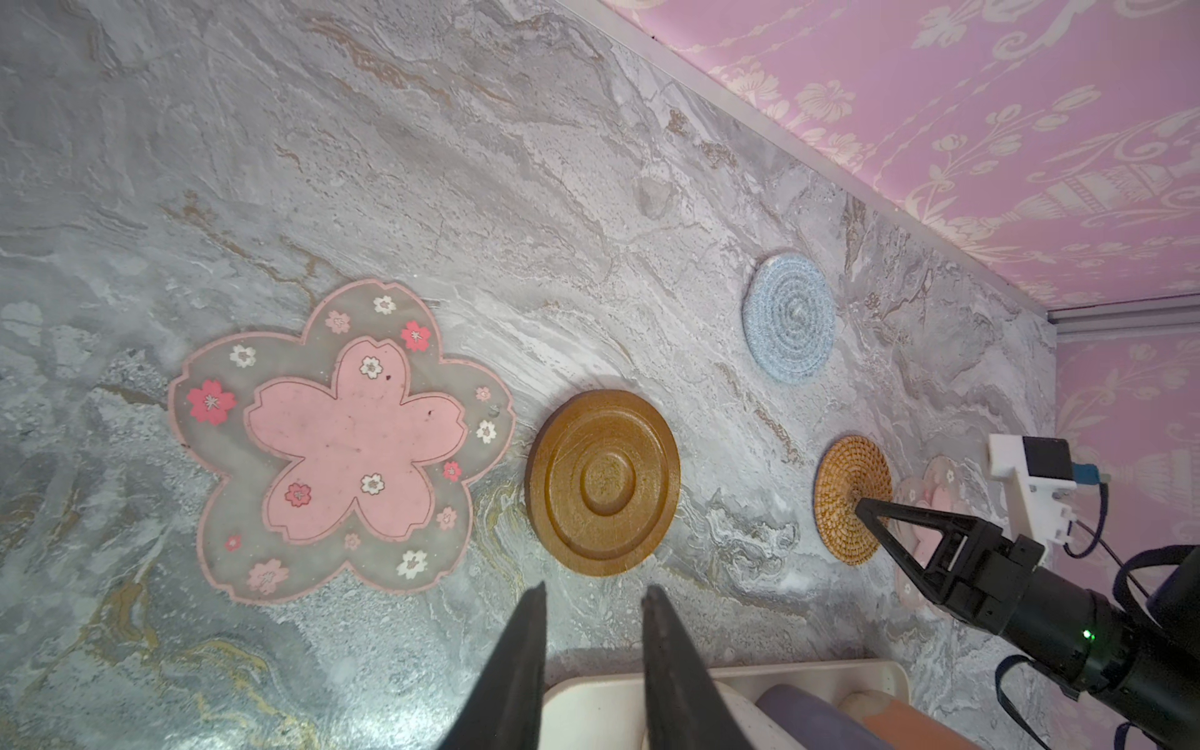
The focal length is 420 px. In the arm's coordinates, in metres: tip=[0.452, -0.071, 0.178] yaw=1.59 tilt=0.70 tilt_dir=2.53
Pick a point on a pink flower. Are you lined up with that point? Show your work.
Pink flower: at (344, 441)
Spot straight below the gripper: (462, 486)
Error right in the image ≈ -0.059 m
Error up in the image ≈ 0.026 m
Image right, in the arm's axes = (cos(yaw), sin(yaw)) = (cos(1.59), sin(1.59)) = (-0.019, 1.000)
Image up, in the arm's axes = (-sin(yaw), cos(yaw)) = (-1.000, -0.019)
Move = error right · image right + error up · image up = -0.059 · (-0.019, 1.000) + 0.026 · (-1.000, -0.019) = (-0.025, -0.059) m
Target = tip + move = (0.452, -0.071) + (-0.025, -0.059) = (0.427, -0.130) m
Length of the move = √((-0.025)² + (-0.059)²) = 0.064 m
Lined up (within 0.02 m)? 0.064 ≥ 0.02, so no
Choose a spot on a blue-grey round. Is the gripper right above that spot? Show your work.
Blue-grey round: at (789, 317)
Spot straight below the gripper: (462, 486)
Error right in the image ≈ 0.264 m
Error up in the image ≈ 0.110 m
Image right, in the arm's axes = (cos(yaw), sin(yaw)) = (cos(1.59), sin(1.59)) = (-0.019, 1.000)
Image up, in the arm's axes = (-sin(yaw), cos(yaw)) = (-1.000, -0.019)
Move = error right · image right + error up · image up = 0.264 · (-0.019, 1.000) + 0.110 · (-1.000, -0.019) = (-0.115, 0.262) m
Target = tip + move = (0.452, -0.071) + (-0.115, 0.262) = (0.337, 0.191) m
Length of the move = √((-0.115)² + 0.262²) = 0.286 m
Lined up (within 0.02 m)? 0.286 ≥ 0.02, so no
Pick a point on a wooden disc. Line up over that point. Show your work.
Wooden disc: at (604, 480)
Spot straight below the gripper: (462, 486)
Error right in the image ≈ 0.089 m
Error up in the image ≈ -0.004 m
Image right, in the arm's axes = (cos(yaw), sin(yaw)) = (cos(1.59), sin(1.59)) = (-0.019, 1.000)
Image up, in the arm's axes = (-sin(yaw), cos(yaw)) = (-1.000, -0.019)
Move = error right · image right + error up · image up = 0.089 · (-0.019, 1.000) + (-0.004) · (-1.000, -0.019) = (0.002, 0.089) m
Target = tip + move = (0.452, -0.071) + (0.002, 0.089) = (0.454, 0.018) m
Length of the move = √(0.002² + 0.089²) = 0.089 m
Already lined up (within 0.02 m)? 0.089 ≥ 0.02, so no
